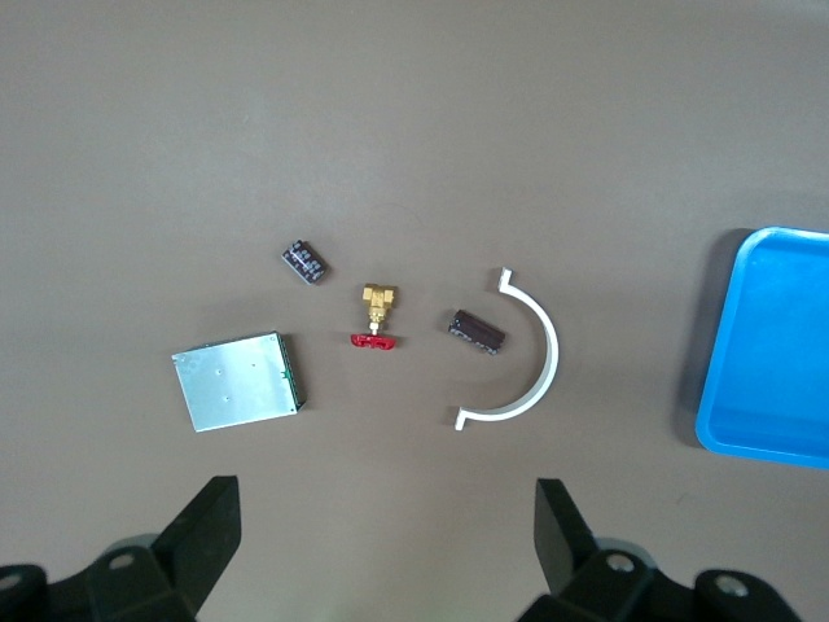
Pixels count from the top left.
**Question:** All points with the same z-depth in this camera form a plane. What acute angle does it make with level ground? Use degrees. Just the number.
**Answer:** 10

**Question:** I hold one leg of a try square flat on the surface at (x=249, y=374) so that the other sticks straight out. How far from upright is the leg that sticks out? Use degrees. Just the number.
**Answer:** 0

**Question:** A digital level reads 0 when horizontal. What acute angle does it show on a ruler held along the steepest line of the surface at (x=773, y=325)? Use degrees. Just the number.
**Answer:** 0

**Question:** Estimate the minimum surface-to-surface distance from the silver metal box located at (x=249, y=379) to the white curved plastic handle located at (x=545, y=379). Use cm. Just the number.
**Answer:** 18.0

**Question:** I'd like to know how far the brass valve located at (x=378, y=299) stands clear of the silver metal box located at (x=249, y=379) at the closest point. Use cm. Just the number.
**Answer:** 9.9

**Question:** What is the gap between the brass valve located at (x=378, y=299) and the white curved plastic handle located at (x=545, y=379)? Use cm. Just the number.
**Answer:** 11.2

